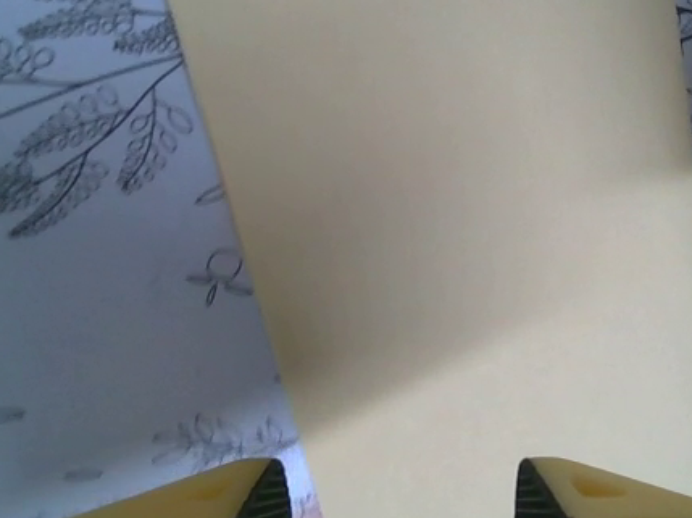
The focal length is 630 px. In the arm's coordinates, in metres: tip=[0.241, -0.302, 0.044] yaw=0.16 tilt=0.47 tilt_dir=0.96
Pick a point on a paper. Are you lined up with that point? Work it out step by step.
Paper: pixel (436, 57)
Where the gripper would land: (347, 414)
Error right in the picture ≈ 0.018 m
Error up in the picture ≈ 0.068 m
Picture right, in the arm's axes = (cos(yaw), sin(yaw)) = (cos(0.16), sin(0.16)) = (0.987, 0.159)
Picture up, in the arm's axes = (-sin(yaw), cos(yaw)) = (-0.159, 0.987)
Move = error right × picture right + error up × picture up = 0.018 × (0.987, 0.159) + 0.068 × (-0.159, 0.987) = (0.007, 0.070) m
Target = tip + move = (0.241, -0.302) + (0.007, 0.070) = (0.248, -0.232) m
Length of the move = √(0.007² + 0.070²) = 0.070 m
Lined up (within 0.02 m)? 0.070 ≥ 0.02, so no
